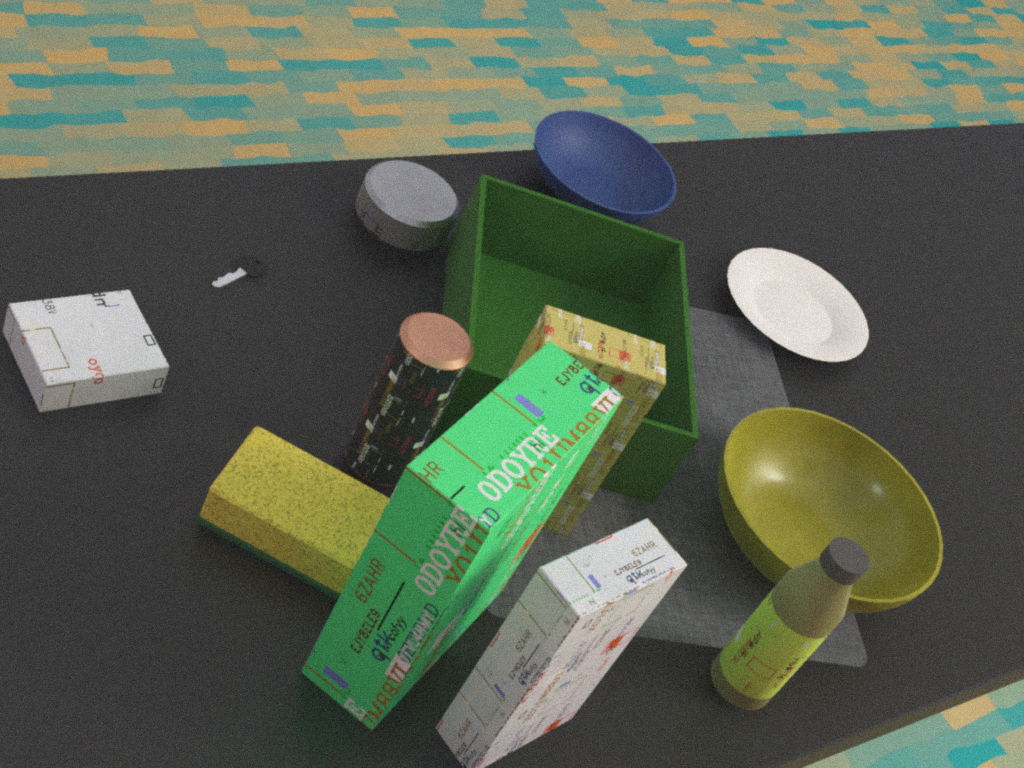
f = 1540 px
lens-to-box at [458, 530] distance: 33.4 inches.
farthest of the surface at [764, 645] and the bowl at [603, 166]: The bowl at [603, 166].
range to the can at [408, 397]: 41.3 inches.
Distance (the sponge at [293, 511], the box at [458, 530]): 8.2 inches.
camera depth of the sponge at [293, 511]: 40.2 inches.
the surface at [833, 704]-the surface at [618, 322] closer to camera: The surface at [833, 704].
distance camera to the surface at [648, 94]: 128.3 inches.
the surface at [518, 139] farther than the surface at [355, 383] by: 70.1 inches.
